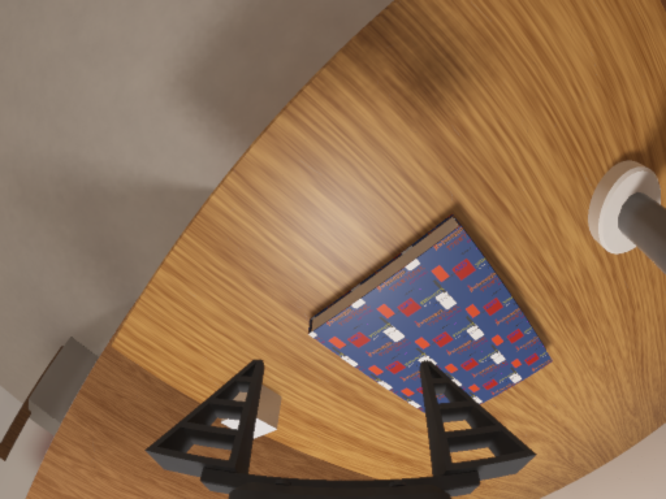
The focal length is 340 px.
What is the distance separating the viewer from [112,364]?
0.512 meters

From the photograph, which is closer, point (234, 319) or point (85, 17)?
point (234, 319)

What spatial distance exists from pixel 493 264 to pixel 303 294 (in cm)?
17.1

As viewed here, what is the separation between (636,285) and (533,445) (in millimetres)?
377

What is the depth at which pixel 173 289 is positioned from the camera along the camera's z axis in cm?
29.9

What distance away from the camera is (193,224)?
0.862 ft

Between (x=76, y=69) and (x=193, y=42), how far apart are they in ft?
1.778

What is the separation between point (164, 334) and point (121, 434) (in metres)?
0.302

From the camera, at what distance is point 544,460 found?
53.7 centimetres

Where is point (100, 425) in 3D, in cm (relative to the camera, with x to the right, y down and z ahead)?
(-38.8, 29.5, 42.0)

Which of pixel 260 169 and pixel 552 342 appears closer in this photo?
pixel 260 169

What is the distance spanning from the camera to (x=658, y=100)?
7.29 inches

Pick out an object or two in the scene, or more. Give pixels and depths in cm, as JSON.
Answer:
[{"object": "cube", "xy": [264, 412], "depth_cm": 34.3}, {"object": "book", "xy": [433, 321], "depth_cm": 28.4}]

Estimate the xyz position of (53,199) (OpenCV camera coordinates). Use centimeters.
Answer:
(-132.8, -23.8, 121.9)

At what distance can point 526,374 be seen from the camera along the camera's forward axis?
33.0 centimetres

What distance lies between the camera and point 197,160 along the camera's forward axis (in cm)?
114.8

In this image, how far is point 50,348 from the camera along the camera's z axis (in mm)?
1816
